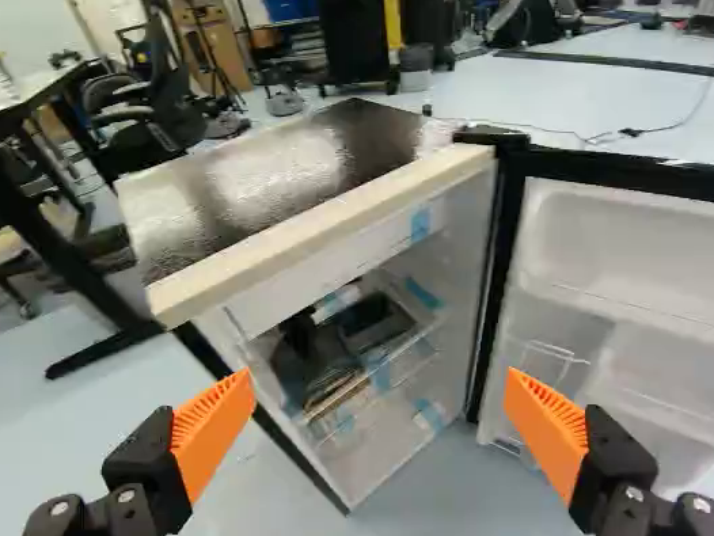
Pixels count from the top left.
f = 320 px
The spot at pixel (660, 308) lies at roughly 37 centimetres from the camera.
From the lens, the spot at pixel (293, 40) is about 447 centimetres away.
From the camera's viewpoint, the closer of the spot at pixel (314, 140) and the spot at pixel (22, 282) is the spot at pixel (314, 140).
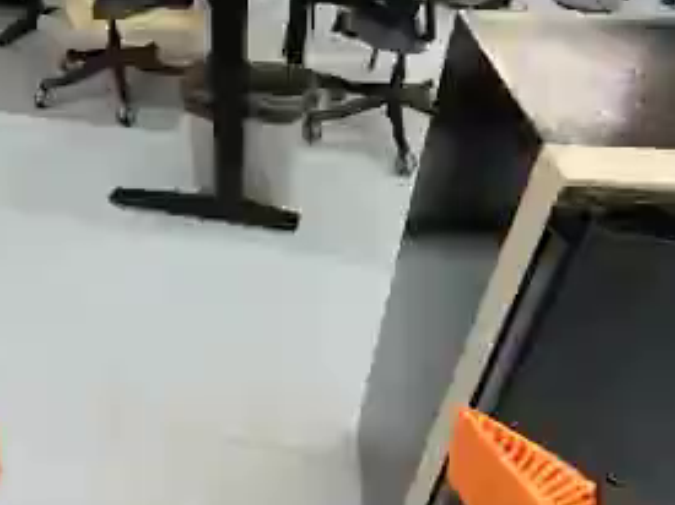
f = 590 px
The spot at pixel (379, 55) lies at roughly 285 centimetres from the camera.
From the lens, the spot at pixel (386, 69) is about 274 centimetres away.
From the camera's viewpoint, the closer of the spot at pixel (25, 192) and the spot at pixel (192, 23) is the spot at pixel (25, 192).
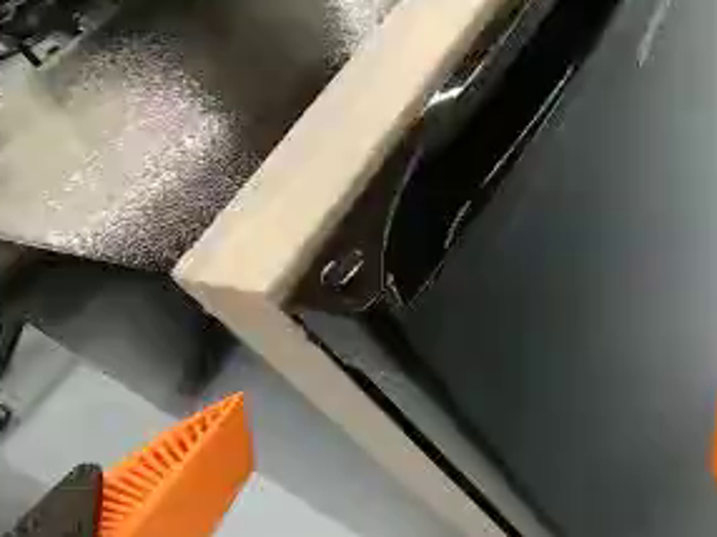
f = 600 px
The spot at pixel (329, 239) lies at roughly 18 centimetres from the camera.
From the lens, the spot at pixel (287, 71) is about 28 centimetres away.
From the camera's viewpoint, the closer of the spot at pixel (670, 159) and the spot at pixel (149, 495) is the spot at pixel (149, 495).
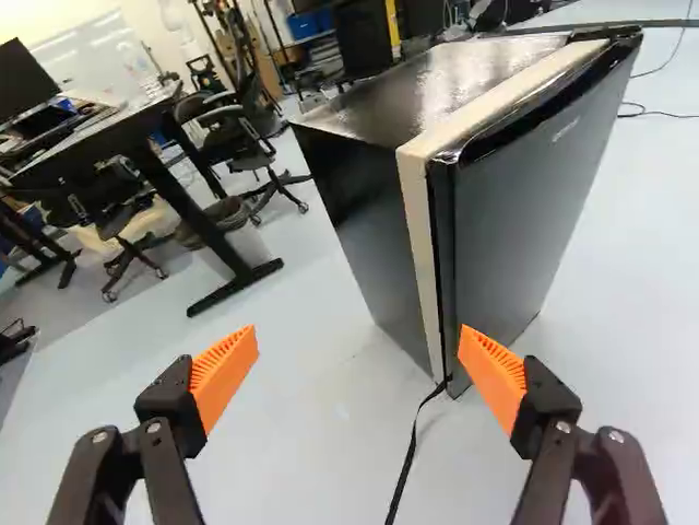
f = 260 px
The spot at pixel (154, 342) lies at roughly 133 centimetres from the camera.
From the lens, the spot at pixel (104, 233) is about 150 centimetres away.
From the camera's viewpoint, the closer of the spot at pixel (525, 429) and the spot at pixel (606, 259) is the spot at pixel (525, 429).
